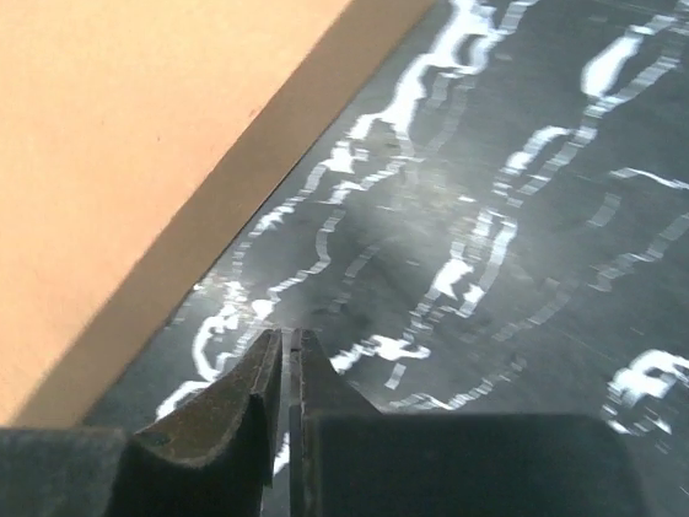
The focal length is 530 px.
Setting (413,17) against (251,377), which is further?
(413,17)

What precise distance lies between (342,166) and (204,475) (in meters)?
0.174

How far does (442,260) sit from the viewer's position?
22.3 cm

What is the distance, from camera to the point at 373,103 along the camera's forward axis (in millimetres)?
218

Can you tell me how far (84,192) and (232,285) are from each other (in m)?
0.070

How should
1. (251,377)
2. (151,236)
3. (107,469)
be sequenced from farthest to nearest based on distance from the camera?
(151,236) → (251,377) → (107,469)

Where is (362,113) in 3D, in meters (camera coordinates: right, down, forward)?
(0.007, -0.058, 0.218)

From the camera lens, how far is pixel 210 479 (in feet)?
0.206

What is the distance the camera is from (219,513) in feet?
0.223

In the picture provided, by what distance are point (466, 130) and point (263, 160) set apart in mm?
82

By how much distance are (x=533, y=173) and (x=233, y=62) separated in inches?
4.89

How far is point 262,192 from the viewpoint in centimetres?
21.9

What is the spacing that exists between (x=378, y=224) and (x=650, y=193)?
0.108 metres

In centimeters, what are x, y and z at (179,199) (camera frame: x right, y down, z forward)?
(-6.1, -2.2, 19.4)

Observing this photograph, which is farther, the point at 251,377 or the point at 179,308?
the point at 179,308

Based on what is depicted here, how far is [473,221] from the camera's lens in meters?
0.221

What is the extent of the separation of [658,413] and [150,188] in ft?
0.738

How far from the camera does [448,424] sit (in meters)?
0.034

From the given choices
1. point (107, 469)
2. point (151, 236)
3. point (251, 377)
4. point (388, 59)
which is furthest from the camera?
point (388, 59)

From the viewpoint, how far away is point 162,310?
0.224 metres

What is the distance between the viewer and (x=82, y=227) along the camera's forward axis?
20.4cm

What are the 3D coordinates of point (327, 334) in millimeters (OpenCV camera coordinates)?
(-8, 32, 226)
